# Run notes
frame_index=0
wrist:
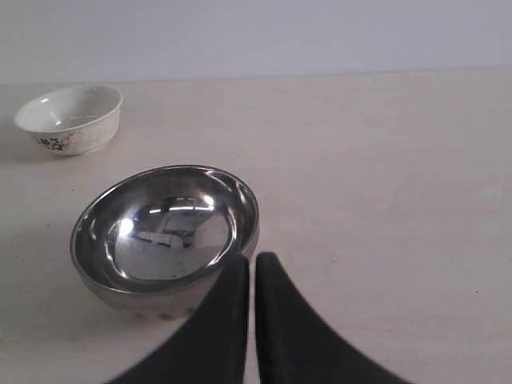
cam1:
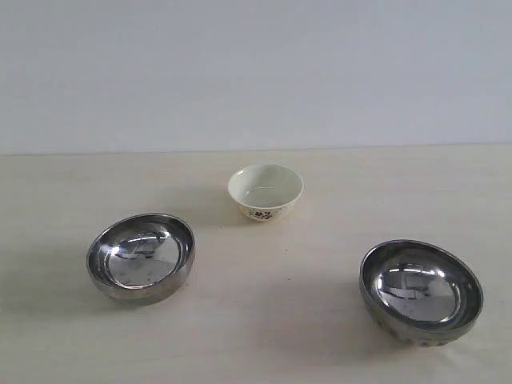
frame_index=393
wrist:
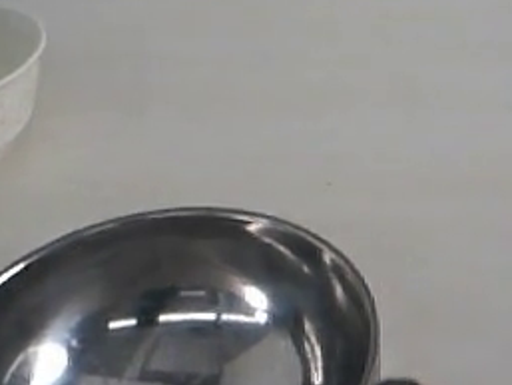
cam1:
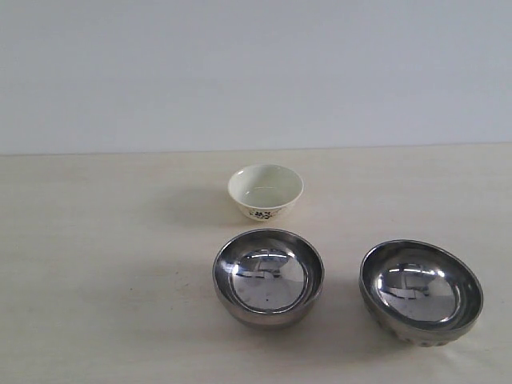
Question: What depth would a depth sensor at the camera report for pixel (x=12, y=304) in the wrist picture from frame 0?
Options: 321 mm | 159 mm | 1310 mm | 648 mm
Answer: 321 mm

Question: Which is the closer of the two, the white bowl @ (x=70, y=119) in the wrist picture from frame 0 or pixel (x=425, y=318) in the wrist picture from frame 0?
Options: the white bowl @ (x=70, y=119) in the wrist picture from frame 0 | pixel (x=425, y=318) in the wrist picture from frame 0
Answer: pixel (x=425, y=318) in the wrist picture from frame 0

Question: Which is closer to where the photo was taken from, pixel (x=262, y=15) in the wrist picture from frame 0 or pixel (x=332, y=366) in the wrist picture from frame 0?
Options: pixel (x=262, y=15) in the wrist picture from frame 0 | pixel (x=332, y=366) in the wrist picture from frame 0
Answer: pixel (x=332, y=366) in the wrist picture from frame 0

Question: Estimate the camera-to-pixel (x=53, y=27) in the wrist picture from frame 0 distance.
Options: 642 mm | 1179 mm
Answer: 642 mm

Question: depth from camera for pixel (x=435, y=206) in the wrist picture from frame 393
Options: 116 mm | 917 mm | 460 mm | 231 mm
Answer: 460 mm

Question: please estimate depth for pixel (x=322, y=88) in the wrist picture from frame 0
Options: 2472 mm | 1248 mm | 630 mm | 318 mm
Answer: 630 mm

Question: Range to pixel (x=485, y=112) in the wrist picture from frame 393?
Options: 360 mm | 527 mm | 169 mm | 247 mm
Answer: 527 mm

